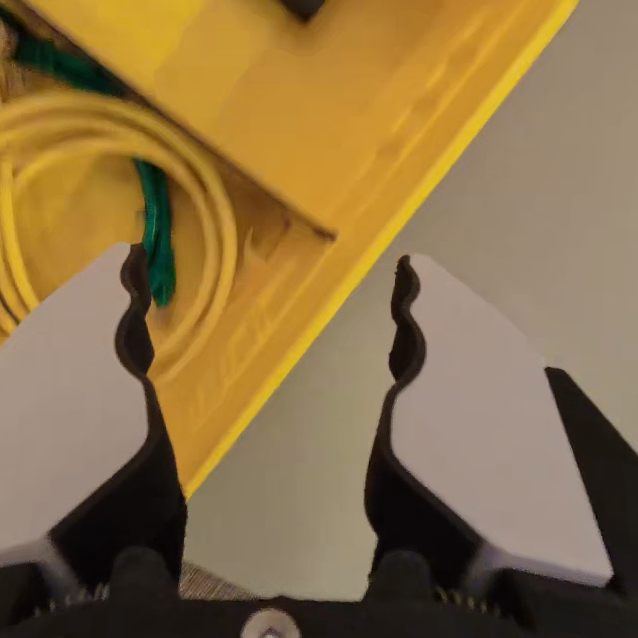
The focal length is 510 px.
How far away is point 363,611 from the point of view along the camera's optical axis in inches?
2.14

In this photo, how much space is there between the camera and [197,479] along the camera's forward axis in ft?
0.60

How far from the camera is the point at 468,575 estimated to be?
68 mm

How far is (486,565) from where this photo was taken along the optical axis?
6.5cm

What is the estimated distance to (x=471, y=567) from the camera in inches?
2.65

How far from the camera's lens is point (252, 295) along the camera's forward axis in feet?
0.75

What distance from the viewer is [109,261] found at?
111 mm

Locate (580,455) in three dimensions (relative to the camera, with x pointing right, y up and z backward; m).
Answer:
(0.037, -0.019, -0.079)

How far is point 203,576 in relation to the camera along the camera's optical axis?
44.94 inches

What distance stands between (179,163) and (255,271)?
0.06 metres

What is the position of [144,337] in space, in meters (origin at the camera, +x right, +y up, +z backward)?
(-0.036, -0.004, -0.101)

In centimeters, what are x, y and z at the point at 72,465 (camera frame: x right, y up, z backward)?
(-3.4, -2.0, -6.8)

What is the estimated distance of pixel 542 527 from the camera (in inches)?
2.70
